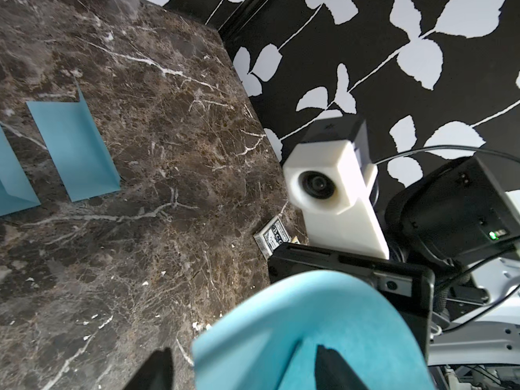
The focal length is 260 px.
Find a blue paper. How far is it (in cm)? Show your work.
Position in the image: (79, 153)
Edges: (56, 101), (98, 195)
Span in the image = √((98 − 56)² + (195 − 101)²) = 103 px
Real span ≈ 11.9 cm
Distance = focal length × real span ÷ span in the image = 260 × 11.9 ÷ 103 = 30.0 cm
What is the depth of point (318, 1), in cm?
65.1
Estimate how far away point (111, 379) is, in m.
0.267
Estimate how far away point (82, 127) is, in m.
0.337
